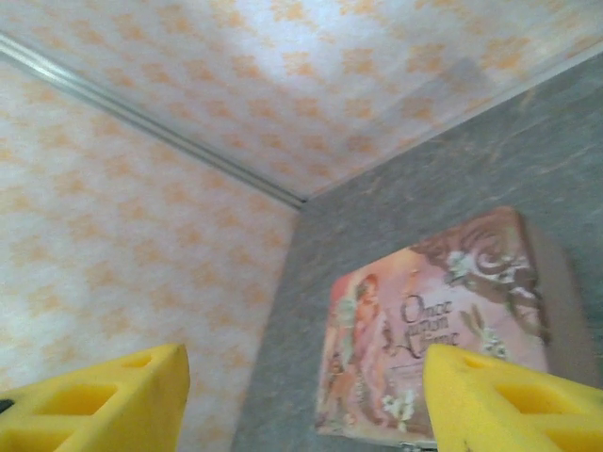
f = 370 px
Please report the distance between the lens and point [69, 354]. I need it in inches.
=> 25.3 in
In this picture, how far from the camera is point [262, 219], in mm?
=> 900 mm
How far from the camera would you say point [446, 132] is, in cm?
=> 55.1 cm
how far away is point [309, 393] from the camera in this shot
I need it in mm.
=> 564 mm
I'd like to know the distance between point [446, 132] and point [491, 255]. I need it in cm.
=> 30.8 cm
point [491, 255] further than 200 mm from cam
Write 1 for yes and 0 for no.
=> 1
